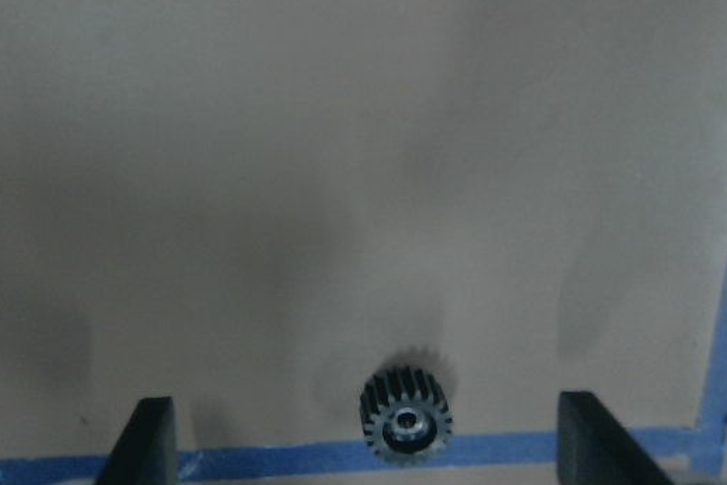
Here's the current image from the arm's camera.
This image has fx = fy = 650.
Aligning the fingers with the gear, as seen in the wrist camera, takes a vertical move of 3 mm down.
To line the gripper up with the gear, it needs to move 11 mm right.
